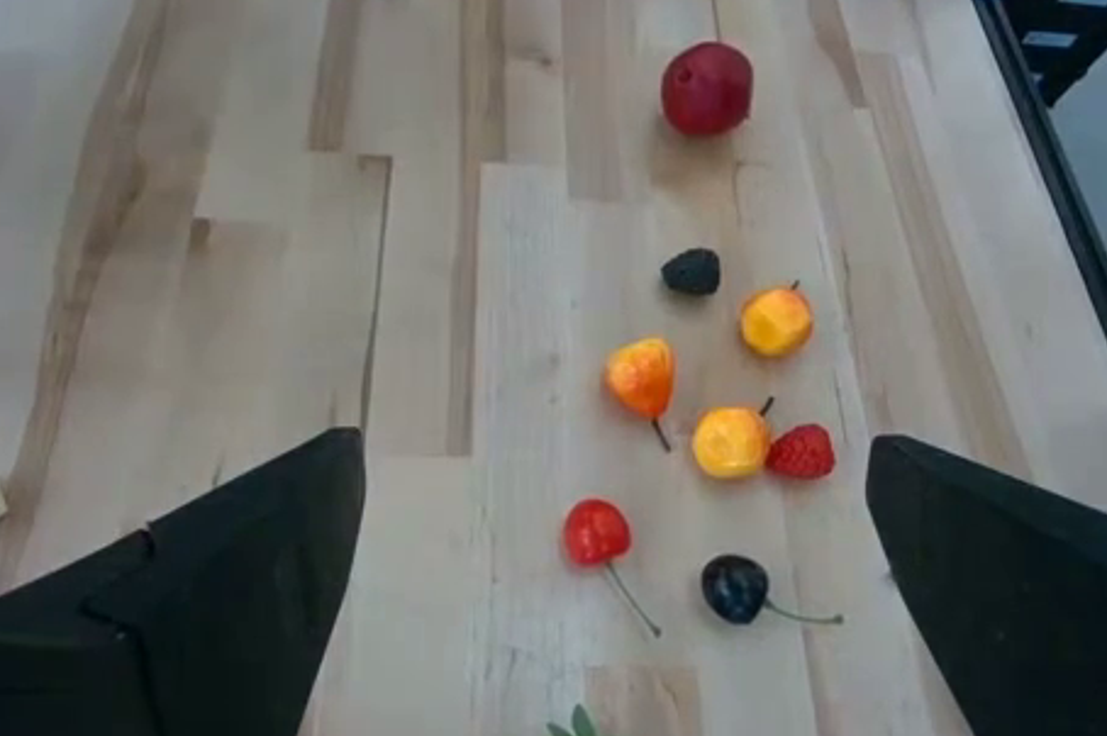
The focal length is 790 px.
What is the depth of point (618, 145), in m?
0.414
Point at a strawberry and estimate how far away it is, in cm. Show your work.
Pixel: (798, 456)
Endpoints: (769, 452), (832, 452)
Span in the image = 832 - 769 = 63 px
Physical span ≈ 2.5 cm
Depth = focal length × physical span / span in the image = 790 × 2.5 / 63 = 31.3 cm
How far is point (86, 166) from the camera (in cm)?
36.5
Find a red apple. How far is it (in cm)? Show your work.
Pixel: (705, 84)
Endpoints: (707, 42), (707, 135)
Span in the image = 135 - 42 = 93 px
Physical span ≈ 4.5 cm
Depth = focal length × physical span / span in the image = 790 × 4.5 / 93 = 38.2 cm
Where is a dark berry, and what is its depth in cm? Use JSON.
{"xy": [691, 274], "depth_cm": 36.2}
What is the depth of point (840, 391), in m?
0.361
